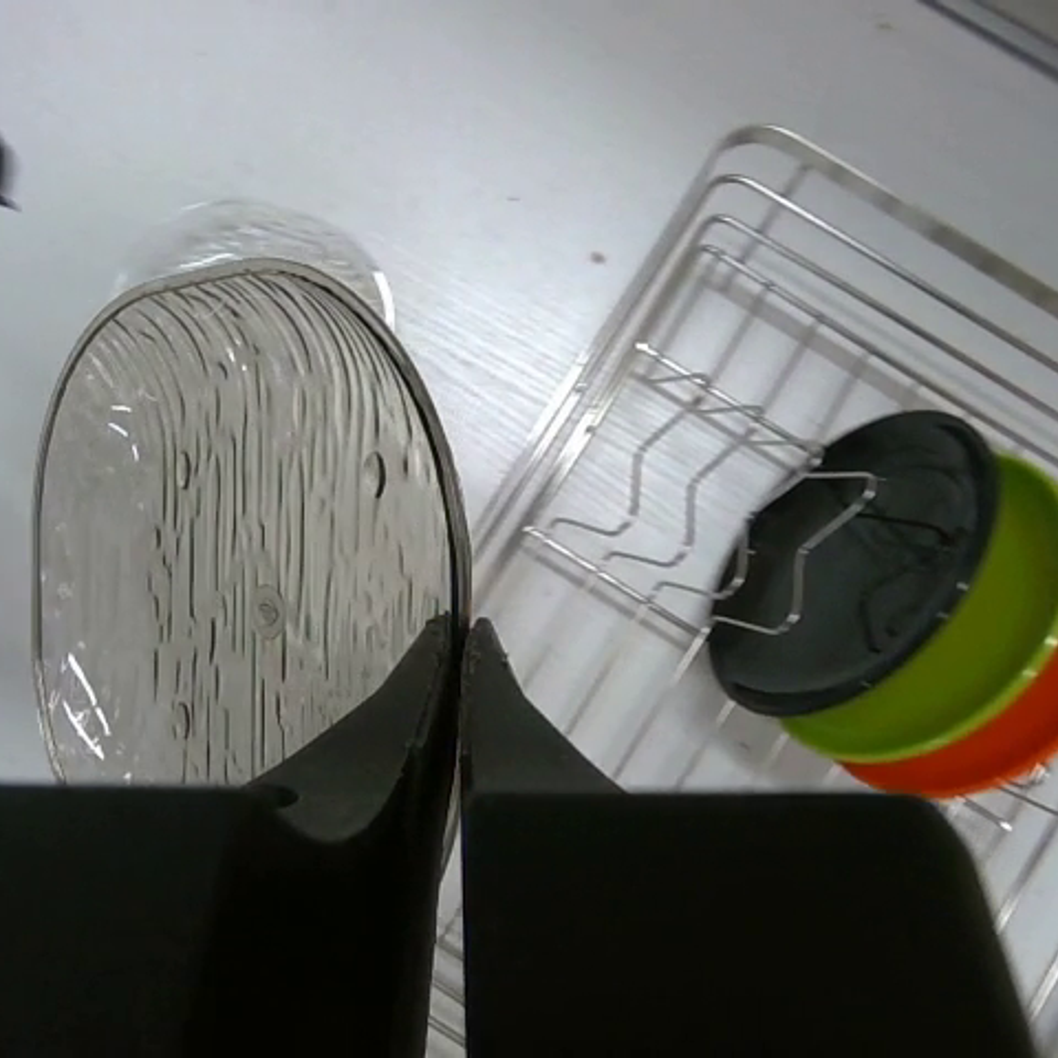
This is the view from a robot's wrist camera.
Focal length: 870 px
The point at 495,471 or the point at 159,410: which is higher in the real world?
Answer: the point at 159,410
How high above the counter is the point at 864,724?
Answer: 10.2 centimeters
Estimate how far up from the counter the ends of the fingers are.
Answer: 29.9 centimeters
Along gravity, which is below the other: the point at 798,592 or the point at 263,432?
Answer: the point at 798,592
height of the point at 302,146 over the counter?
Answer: 0.0 centimeters
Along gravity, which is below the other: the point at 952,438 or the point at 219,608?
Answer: the point at 952,438
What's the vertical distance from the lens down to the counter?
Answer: 44.9 centimeters
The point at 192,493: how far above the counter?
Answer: 25.0 centimeters
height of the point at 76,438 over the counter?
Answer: 24.0 centimeters
